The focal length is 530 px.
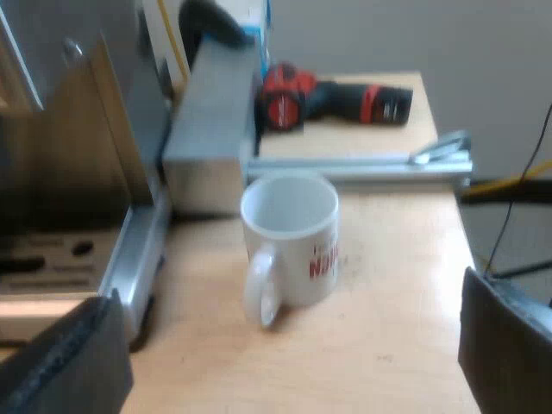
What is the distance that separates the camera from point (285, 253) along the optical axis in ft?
1.352

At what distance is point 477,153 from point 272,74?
981 mm

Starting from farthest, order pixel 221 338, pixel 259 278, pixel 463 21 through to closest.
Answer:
pixel 463 21, pixel 221 338, pixel 259 278

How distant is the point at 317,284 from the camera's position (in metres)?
0.452

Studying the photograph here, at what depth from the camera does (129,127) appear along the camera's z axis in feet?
1.486

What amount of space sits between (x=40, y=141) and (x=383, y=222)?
33.0 cm

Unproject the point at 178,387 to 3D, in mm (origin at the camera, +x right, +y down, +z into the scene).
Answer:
(-82, 135, 417)

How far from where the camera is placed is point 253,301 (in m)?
0.403

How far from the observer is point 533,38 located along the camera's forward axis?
4.072 feet

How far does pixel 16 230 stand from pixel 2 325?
0.313ft

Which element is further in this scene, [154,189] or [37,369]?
[154,189]

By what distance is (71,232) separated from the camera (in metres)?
0.475

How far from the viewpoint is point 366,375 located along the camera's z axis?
0.414 m

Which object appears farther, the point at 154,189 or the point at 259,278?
the point at 154,189

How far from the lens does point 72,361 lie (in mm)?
83

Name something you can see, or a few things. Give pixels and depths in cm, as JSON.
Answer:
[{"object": "mug", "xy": [290, 241], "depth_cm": 40.5}, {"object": "desk", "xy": [387, 345], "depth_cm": 43.3}]

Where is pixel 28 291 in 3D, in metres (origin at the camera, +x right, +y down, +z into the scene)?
(-0.204, 0.061, 0.426)

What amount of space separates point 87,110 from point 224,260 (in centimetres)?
18.3
